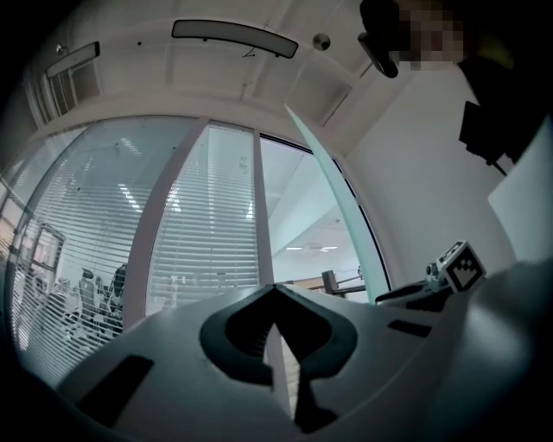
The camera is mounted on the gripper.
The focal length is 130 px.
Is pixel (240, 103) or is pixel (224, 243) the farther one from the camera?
pixel (240, 103)

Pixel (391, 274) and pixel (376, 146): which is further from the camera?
pixel (376, 146)

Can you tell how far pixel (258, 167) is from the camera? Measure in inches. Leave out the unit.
29.5

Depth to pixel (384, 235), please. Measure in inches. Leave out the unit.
37.1

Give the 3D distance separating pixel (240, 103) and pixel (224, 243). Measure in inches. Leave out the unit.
70.0

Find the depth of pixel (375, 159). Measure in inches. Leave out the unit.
42.9

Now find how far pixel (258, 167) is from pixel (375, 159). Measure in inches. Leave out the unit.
48.7

